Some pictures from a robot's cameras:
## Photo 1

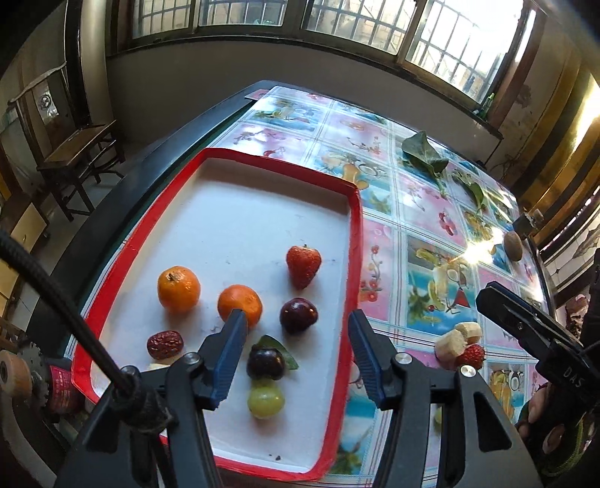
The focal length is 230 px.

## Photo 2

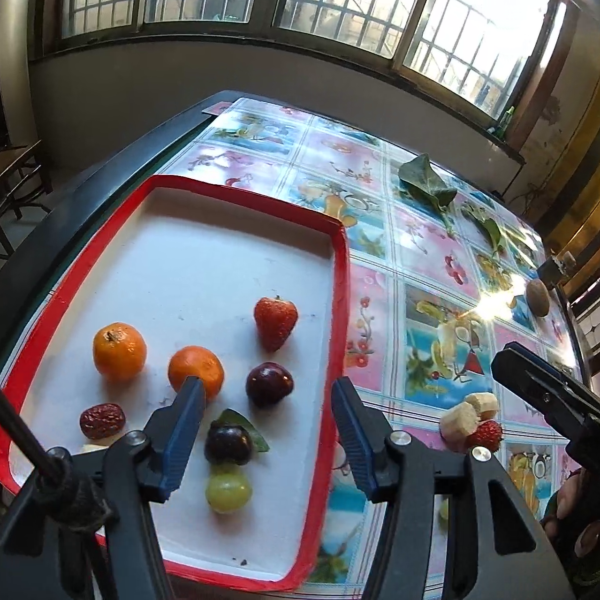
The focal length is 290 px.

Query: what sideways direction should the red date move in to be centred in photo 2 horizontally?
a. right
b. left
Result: a
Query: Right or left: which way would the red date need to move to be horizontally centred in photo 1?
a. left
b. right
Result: b
